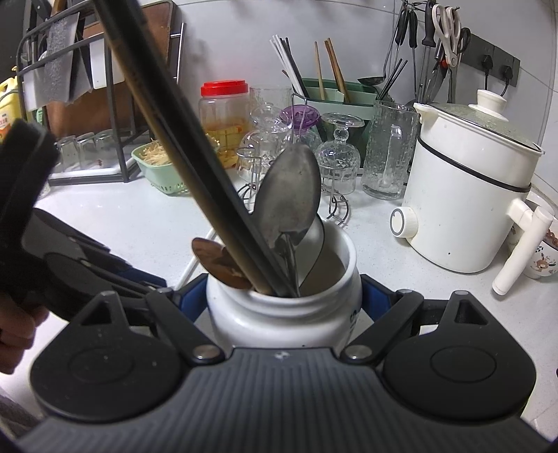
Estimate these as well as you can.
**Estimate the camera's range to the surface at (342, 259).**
Seen from the camera, the surface at (342, 259) lies at a depth of 11.7 cm.

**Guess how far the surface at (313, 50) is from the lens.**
Relative to the camera, the surface at (313, 50) sits at a depth of 44.5 cm.

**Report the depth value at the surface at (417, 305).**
The surface at (417, 305) sits 7.9 cm from the camera.

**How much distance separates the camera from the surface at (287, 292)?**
Along the camera's viewing axis, the surface at (287, 292) is 9.0 cm out.

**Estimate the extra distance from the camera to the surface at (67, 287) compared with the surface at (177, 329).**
Along the optical axis, the surface at (67, 287) is offset behind the surface at (177, 329) by 3.0 cm.

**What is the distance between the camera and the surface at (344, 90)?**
From the lens, the surface at (344, 90) is about 41.0 cm away.

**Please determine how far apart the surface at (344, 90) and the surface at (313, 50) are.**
The vector from the surface at (344, 90) to the surface at (313, 50) has a length of 12.8 cm.

